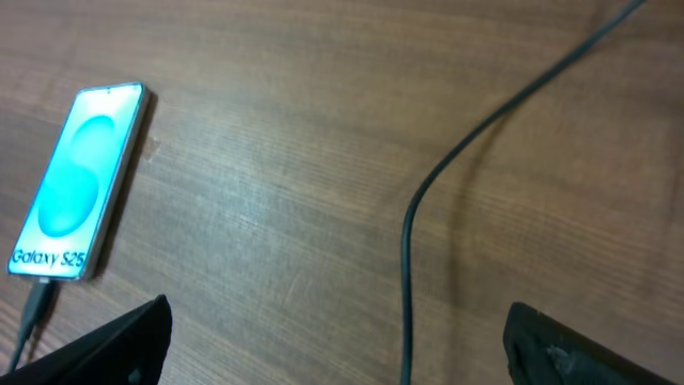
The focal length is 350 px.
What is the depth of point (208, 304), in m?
0.193
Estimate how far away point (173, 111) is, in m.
0.250
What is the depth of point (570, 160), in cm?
17.4
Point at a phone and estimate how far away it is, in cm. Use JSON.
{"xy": [56, 252], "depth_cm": 21.9}
